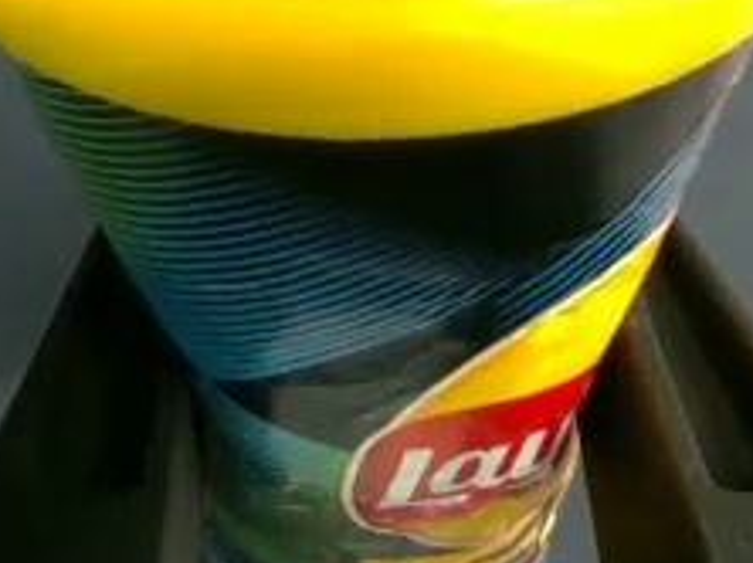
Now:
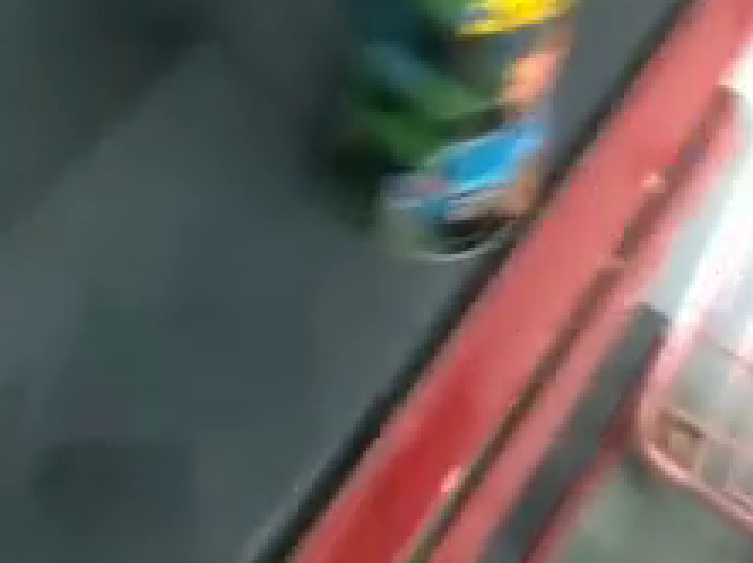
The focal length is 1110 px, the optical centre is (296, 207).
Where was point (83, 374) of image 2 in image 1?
out of view
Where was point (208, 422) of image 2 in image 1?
out of view
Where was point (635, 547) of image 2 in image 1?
out of view
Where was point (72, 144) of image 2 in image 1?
out of view
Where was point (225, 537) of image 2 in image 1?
out of view
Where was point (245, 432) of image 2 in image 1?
out of view
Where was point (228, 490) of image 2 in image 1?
out of view
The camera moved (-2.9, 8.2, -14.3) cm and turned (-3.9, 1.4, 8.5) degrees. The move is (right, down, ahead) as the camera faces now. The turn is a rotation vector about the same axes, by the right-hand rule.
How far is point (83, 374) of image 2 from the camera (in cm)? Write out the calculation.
In image 1: out of view, so can't triangulate
Estimated depth ≈ 34.4 cm
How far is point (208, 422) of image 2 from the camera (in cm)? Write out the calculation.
In image 1: out of view, so can't triangulate
Estimated depth ≈ 33.3 cm
